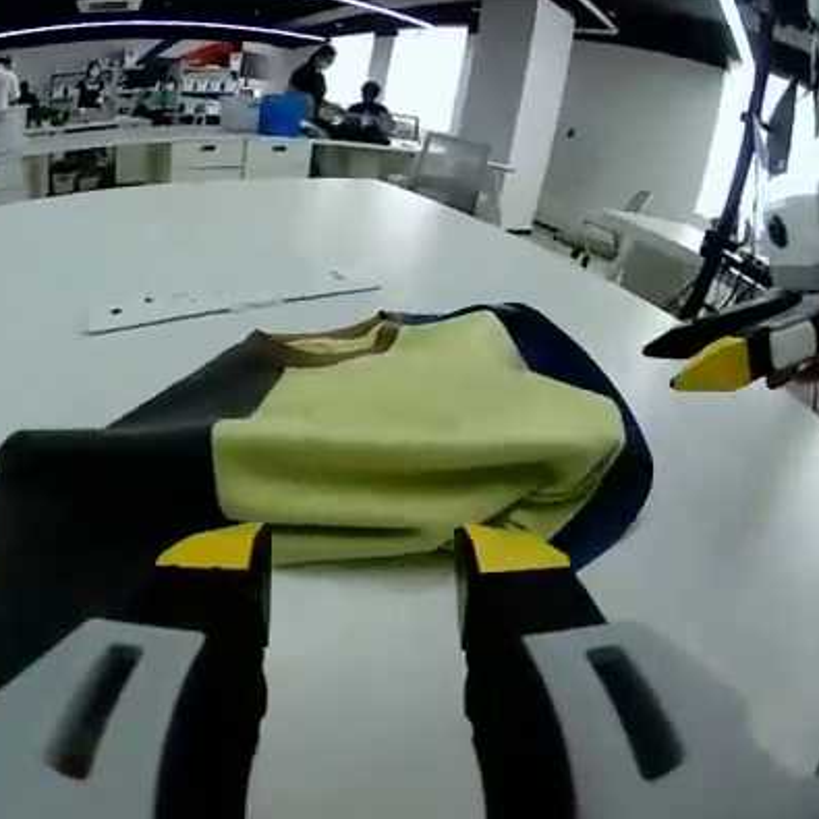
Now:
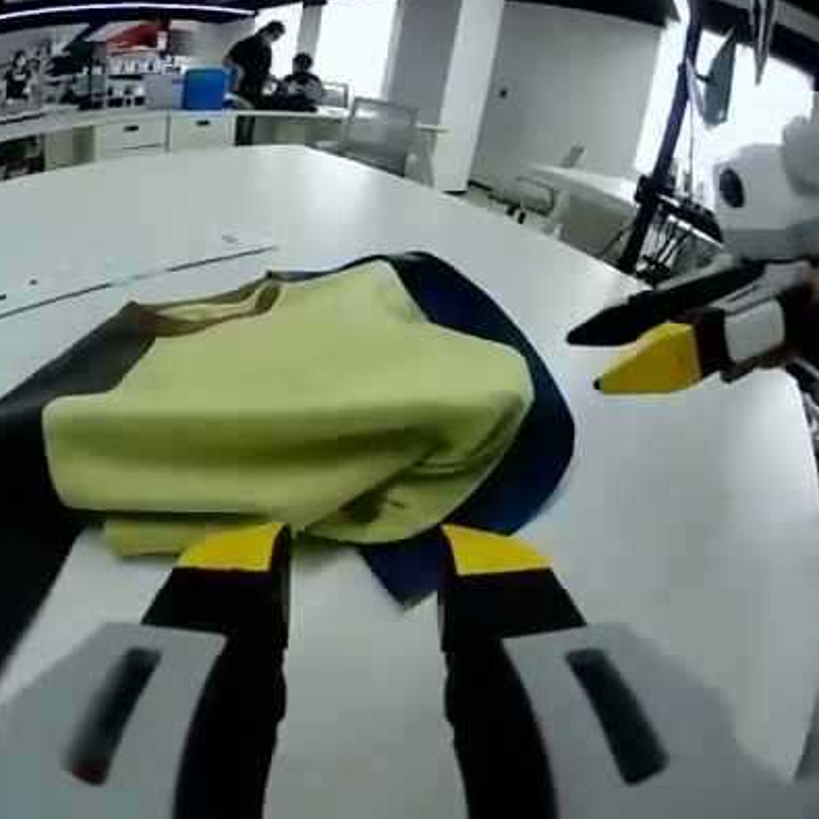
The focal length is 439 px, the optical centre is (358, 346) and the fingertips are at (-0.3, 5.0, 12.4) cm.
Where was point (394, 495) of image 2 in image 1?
[516, 519]
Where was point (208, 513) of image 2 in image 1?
[354, 529]
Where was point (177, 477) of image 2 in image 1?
[323, 496]
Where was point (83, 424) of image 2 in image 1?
[241, 444]
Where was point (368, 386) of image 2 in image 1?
[488, 424]
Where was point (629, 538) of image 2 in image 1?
[688, 564]
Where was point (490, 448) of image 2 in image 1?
[590, 482]
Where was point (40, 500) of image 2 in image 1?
[191, 512]
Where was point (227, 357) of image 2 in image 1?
[355, 390]
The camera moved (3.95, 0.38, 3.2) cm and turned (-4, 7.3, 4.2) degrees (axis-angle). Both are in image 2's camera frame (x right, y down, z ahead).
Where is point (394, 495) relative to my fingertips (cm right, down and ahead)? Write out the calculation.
In image 1: (516, 519)
Lens distortion: too large to triangulate
Depth by eye ~ 16.9 cm
Right of the camera ~ 1.5 cm
Down from the camera ~ 6.0 cm
Offset = (right, down, depth) - fingertips = (1.5, 6.0, 16.9) - (-0.3, 5.0, 12.4) = (1.8, 1.0, 4.5) cm
Between the fingers? no
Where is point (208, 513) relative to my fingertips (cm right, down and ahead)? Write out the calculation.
In image 1: (354, 529)
Lens distortion: too large to triangulate
Depth by eye ~ 15.0 cm
Right of the camera ~ -5.6 cm
Down from the camera ~ 6.3 cm
Offset = (right, down, depth) - fingertips = (-5.6, 6.3, 15.0) - (-0.3, 5.0, 12.4) = (-5.3, 1.3, 2.6) cm
Between the fingers? no
